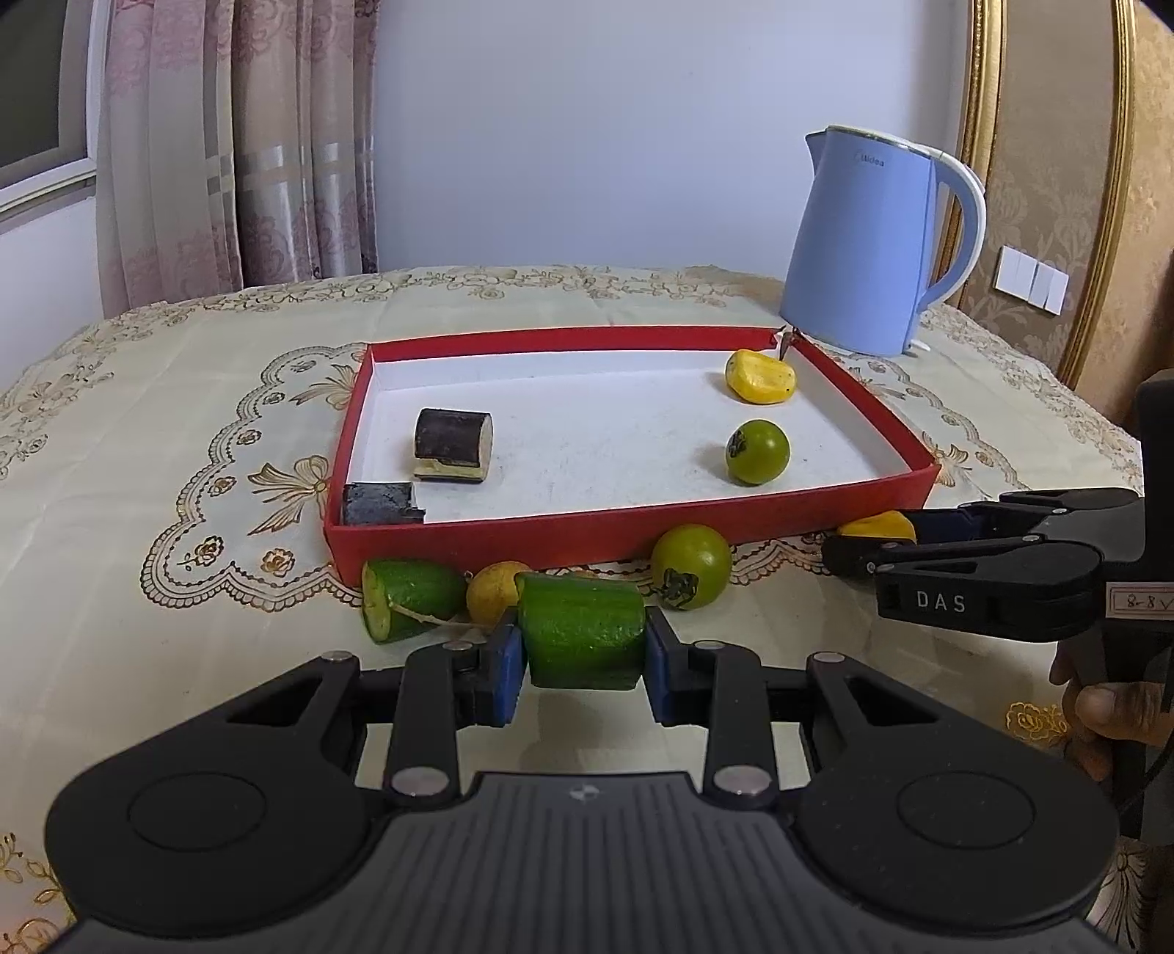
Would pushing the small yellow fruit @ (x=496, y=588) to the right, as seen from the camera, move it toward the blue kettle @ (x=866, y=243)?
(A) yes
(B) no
(A) yes
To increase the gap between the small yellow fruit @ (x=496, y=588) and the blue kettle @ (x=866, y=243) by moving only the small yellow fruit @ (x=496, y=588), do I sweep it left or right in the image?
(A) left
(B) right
(A) left
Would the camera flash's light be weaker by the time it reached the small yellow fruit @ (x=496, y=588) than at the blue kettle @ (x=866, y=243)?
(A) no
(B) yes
(A) no
